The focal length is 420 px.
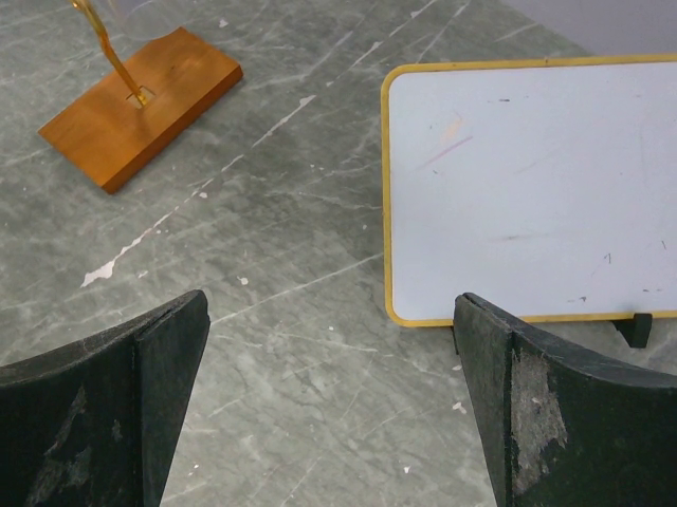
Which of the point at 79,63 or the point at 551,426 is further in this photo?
the point at 79,63

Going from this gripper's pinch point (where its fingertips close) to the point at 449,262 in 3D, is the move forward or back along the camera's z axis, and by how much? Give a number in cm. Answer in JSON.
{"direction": "forward", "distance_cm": 19.5}

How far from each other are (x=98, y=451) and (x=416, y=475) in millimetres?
313

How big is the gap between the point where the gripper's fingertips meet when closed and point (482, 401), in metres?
0.058

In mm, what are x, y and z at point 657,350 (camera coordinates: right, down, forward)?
(275, 88, 364)

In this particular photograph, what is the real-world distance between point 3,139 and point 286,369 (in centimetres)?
44.2

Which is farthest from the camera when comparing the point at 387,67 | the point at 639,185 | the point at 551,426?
the point at 387,67

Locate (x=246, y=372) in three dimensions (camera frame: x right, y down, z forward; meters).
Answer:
(-0.090, 0.110, 0.375)

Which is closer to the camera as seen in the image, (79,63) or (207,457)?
(207,457)

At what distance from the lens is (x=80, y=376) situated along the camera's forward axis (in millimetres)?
75

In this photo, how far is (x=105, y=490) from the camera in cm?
8.4

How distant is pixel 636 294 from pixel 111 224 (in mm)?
507

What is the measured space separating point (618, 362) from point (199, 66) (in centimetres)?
52.6

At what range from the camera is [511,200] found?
333 millimetres

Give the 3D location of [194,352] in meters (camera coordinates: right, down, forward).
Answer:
(-0.049, 0.033, 0.134)

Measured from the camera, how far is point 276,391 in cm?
36.7

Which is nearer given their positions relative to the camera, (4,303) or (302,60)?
(4,303)

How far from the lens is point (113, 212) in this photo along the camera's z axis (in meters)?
0.444

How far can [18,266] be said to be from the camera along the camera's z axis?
0.425 m

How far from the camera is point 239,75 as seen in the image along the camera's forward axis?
0.499 meters

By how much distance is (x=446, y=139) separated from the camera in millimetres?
323

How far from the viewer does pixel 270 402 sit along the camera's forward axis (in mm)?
364

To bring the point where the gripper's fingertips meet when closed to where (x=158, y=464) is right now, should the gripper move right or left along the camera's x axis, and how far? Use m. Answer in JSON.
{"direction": "left", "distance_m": 0.046}

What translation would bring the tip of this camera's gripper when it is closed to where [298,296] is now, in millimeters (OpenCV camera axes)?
(-43, 27, 250)

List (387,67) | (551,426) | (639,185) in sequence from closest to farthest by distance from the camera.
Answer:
(551,426) → (639,185) → (387,67)

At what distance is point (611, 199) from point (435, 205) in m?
0.142
